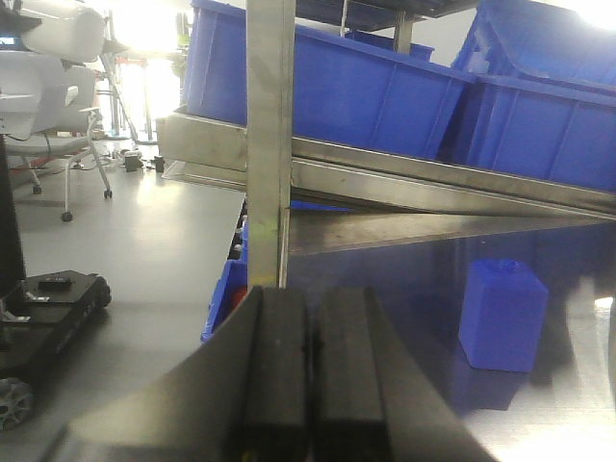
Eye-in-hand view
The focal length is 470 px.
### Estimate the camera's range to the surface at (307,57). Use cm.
73.4

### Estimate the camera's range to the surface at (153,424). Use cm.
6.1

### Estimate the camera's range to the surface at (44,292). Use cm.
159.6

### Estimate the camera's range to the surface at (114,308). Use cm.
172.5

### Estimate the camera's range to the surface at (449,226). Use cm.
65.8

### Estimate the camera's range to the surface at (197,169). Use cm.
71.9

